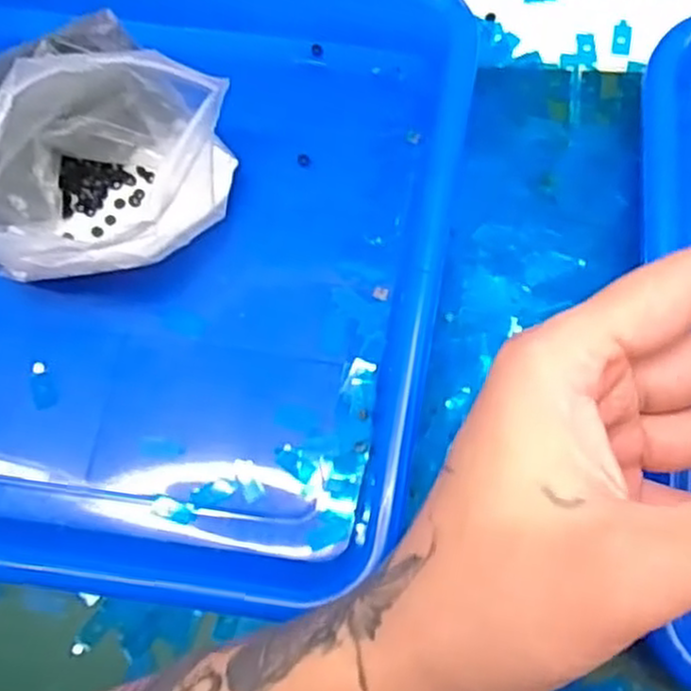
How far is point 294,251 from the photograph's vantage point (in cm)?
31.3

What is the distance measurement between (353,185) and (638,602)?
0.720ft

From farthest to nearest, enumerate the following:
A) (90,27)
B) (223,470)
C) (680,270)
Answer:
(90,27)
(223,470)
(680,270)

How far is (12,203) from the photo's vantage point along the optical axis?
12.30 inches

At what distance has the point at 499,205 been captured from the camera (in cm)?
30.3

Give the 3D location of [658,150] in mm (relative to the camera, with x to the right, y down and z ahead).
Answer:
(115, -72, 266)

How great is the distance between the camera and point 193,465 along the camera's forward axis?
0.987 ft

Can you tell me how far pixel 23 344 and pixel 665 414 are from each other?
0.815 feet

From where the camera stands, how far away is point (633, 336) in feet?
0.540

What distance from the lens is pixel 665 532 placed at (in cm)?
14.0

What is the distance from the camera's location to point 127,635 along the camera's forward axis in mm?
288

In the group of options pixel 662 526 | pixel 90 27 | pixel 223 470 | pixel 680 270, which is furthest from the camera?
pixel 90 27

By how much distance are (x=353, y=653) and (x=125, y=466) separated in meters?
0.162

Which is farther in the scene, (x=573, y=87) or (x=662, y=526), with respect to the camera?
(x=573, y=87)

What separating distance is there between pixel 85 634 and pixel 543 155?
25.4cm

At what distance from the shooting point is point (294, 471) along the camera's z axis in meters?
0.288

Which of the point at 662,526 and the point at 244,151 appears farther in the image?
the point at 244,151

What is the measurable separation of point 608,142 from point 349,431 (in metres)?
0.159

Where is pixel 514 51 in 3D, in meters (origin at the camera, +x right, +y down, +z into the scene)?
(0.073, -0.124, 0.322)

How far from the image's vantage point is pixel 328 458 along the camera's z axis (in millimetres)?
287

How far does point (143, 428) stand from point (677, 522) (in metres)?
0.221

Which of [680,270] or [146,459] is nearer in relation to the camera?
[680,270]

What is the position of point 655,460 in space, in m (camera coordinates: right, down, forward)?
(0.084, 0.031, 0.191)
